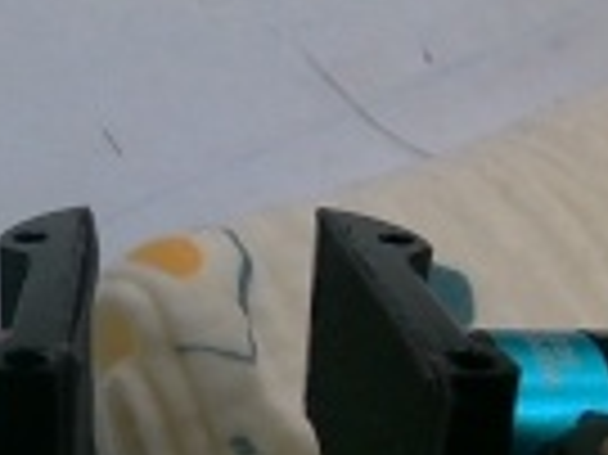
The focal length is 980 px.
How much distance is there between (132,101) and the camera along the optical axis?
0.158m

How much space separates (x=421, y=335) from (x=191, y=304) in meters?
0.035

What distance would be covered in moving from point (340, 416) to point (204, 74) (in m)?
0.091

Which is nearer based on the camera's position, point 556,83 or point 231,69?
point 231,69

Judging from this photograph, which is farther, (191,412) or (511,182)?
(511,182)

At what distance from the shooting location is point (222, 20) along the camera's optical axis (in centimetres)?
17.6

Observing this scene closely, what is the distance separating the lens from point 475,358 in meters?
0.075

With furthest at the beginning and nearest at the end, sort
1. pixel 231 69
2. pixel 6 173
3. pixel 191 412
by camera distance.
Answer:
pixel 231 69 → pixel 6 173 → pixel 191 412

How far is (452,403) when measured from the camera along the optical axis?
0.238 feet

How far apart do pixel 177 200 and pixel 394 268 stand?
0.223ft

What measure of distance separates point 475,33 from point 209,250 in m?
0.104

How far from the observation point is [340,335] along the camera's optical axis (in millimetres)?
91

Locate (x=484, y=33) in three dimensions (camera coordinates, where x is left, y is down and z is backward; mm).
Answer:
(-33, -37, -197)

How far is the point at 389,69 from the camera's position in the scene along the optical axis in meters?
0.183

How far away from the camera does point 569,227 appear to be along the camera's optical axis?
0.146m

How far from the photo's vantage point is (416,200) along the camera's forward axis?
143 mm

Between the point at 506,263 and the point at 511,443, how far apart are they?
2.57 inches

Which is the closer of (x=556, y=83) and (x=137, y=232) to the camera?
(x=137, y=232)

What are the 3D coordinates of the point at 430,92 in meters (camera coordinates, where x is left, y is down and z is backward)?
(-0.021, -0.024, -0.183)

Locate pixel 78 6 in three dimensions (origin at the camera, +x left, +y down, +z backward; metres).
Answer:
(0.039, -0.038, -0.166)

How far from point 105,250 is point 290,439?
0.053 metres

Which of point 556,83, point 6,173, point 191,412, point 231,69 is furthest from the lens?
point 556,83

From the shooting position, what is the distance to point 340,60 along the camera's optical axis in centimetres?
18.0
